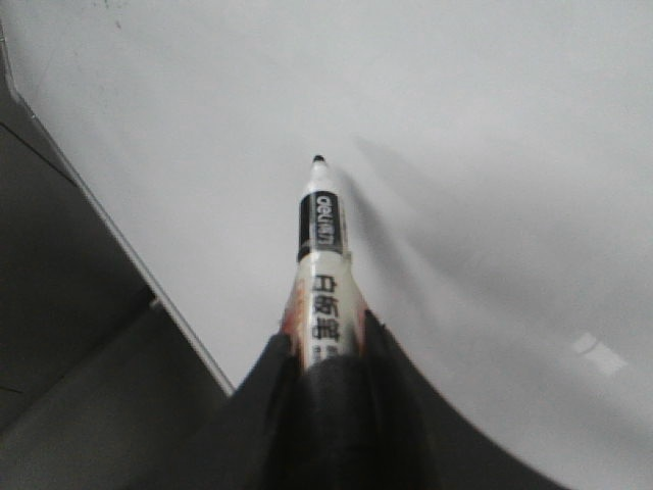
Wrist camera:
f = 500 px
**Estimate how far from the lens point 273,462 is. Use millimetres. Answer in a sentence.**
In camera coordinates, point 273,462 has a depth of 69 mm.

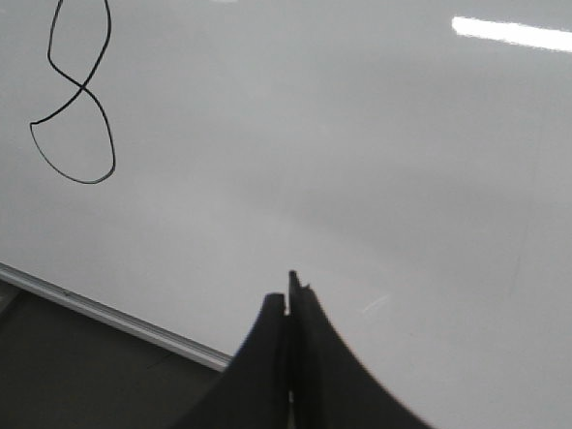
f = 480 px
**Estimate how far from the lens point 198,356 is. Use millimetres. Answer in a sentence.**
In camera coordinates, point 198,356 has a depth of 423 mm.

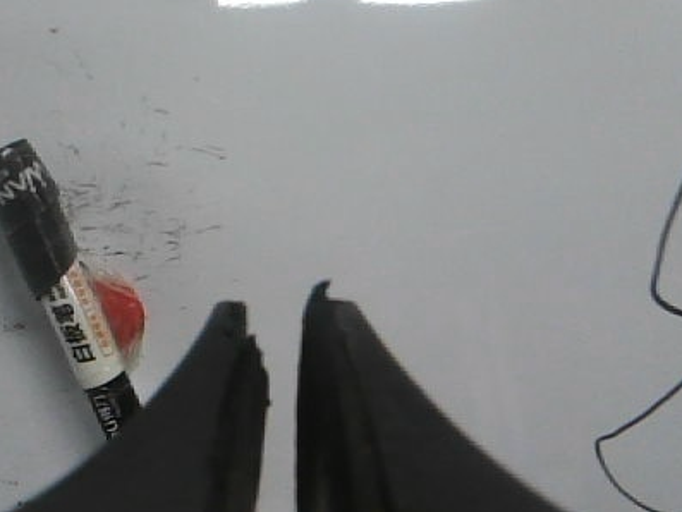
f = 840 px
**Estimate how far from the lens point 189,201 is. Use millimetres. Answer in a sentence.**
In camera coordinates, point 189,201 has a depth of 290 mm.

